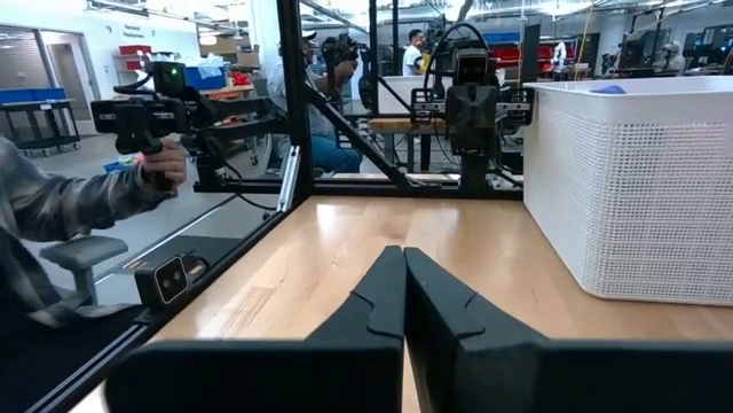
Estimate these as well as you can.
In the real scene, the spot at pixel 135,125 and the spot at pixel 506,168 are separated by 25.6 in, point to point.
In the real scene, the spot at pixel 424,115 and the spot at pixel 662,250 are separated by 13.9 in, point to point.
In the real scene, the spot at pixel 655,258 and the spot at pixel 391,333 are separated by 17.2 in, point to point.
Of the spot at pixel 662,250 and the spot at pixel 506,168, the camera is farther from the spot at pixel 506,168.
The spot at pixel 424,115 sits 23.1 in from the camera.
